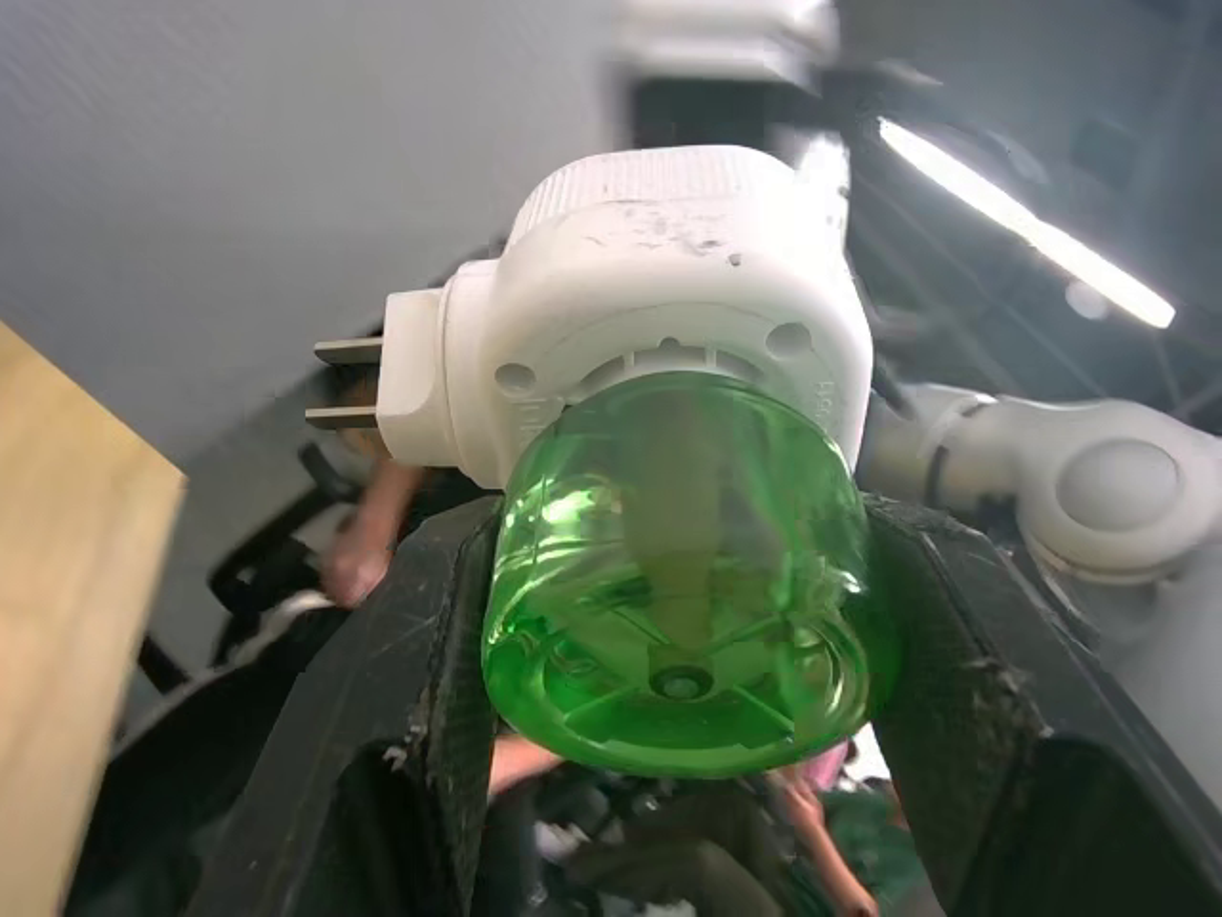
- Report the depth value at the green bottle. (Unit: cm)
= 7.2
- How much jaw opening does the green bottle require in cm?
= 3.6
